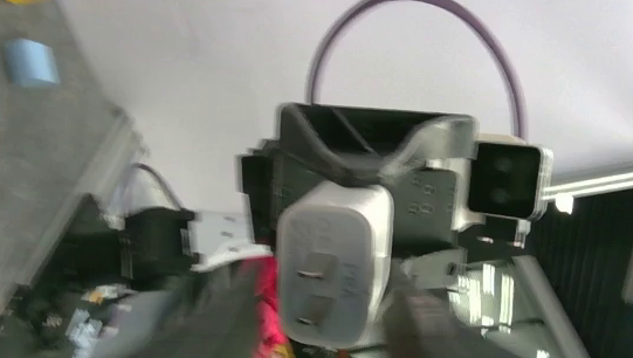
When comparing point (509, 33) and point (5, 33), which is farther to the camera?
point (509, 33)

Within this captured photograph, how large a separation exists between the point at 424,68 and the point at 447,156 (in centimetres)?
57.9

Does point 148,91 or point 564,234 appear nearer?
point 148,91

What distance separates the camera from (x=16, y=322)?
1.554ft

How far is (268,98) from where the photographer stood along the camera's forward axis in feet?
2.65

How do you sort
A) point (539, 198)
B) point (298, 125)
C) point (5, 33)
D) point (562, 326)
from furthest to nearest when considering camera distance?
point (562, 326), point (5, 33), point (539, 198), point (298, 125)

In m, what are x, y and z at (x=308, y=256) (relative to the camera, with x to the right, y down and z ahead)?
(-0.002, 0.020, 0.132)

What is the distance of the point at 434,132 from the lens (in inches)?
9.15

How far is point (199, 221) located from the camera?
56.4cm

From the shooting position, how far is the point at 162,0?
2.350ft

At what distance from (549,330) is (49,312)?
3.85m

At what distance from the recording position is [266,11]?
73.1 centimetres

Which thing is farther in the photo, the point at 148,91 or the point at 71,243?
the point at 148,91

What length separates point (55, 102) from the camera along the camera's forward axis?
619 millimetres

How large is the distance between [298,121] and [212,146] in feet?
2.19

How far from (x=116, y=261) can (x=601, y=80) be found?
2.548 feet

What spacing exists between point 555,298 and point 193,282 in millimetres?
3662

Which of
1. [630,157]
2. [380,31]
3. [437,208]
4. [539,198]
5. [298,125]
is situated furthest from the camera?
[630,157]

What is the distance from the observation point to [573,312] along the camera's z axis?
369.4 cm

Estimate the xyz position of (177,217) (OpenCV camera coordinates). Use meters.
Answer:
(-0.149, 0.041, 0.543)

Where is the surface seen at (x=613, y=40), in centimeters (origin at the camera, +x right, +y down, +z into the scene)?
(46.3, -21.6, 78.0)

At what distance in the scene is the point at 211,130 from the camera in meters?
0.84

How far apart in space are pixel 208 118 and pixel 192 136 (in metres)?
0.04
